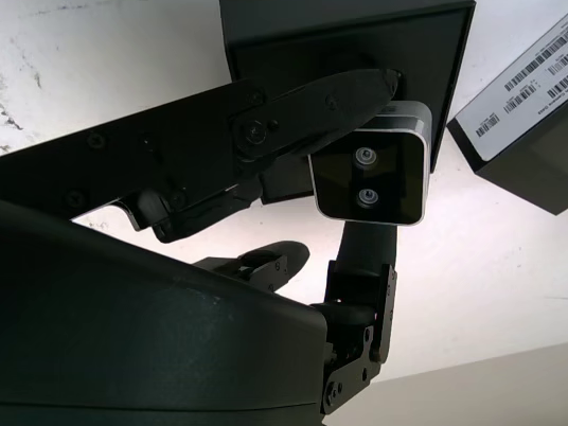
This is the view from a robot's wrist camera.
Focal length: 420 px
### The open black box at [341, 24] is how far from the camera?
The estimated depth of the open black box at [341, 24] from the camera is 13.7 cm.

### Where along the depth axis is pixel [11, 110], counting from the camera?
The distance from the camera to pixel [11, 110] is 19.0 cm.

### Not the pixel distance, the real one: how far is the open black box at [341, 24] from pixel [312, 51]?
The straight-line distance between the open black box at [341, 24] and pixel [312, 51] is 1.3 cm.

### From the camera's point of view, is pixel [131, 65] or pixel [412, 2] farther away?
Between pixel [412, 2] and pixel [131, 65], the one lying at greater depth is pixel [131, 65].

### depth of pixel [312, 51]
From the viewpoint of this photo, pixel [312, 51] is 14.2 cm away.

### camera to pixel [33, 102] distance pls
Looking through the camera, pixel [33, 102] is about 18.7 cm away.

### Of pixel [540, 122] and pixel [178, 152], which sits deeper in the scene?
Between pixel [540, 122] and pixel [178, 152], the greater distance from the camera belongs to pixel [540, 122].

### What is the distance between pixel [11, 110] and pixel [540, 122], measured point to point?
A straight line from pixel [11, 110] to pixel [540, 122] would be 24.3 cm long.

